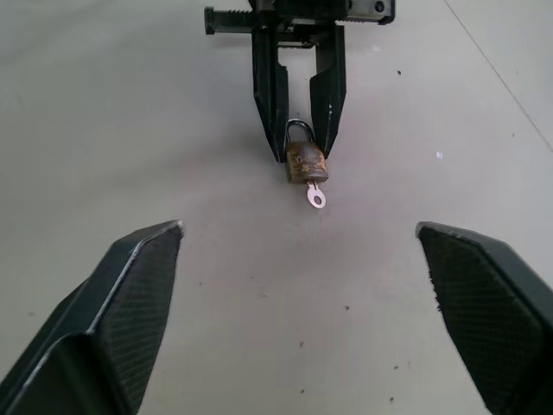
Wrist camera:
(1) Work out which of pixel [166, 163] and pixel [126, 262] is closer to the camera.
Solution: Pixel [126, 262], by the look of it.
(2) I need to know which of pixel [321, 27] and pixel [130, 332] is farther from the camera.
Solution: Pixel [321, 27] is further.
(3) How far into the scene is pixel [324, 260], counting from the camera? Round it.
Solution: 18 cm, roughly.
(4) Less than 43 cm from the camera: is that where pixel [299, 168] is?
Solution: yep
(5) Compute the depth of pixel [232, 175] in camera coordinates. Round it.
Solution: I'd estimate 19 cm.
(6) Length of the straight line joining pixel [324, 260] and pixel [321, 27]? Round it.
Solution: ~13 cm
